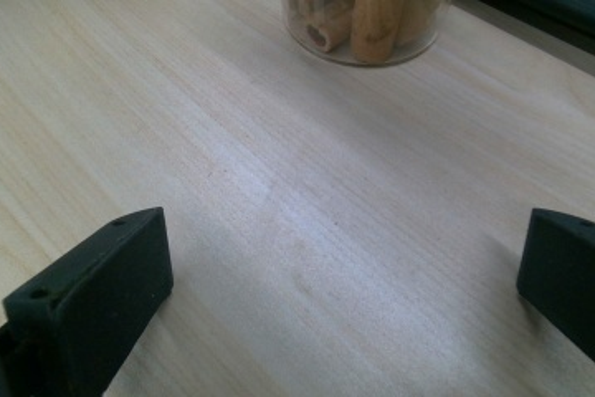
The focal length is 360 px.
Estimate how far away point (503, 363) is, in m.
0.088
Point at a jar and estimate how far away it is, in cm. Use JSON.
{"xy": [359, 32], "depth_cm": 12.1}
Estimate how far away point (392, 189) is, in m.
0.110
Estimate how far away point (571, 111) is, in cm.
12.4
